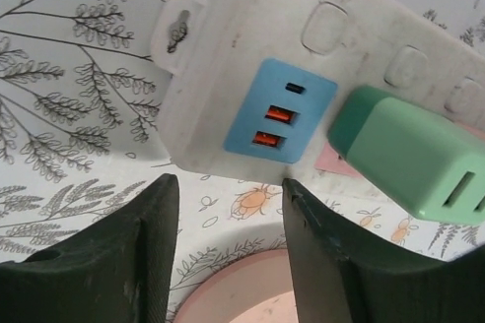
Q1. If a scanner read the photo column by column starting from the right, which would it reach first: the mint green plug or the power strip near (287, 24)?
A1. the mint green plug

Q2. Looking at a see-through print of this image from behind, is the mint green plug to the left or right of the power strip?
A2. left

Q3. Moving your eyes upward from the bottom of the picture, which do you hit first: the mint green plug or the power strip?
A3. the mint green plug

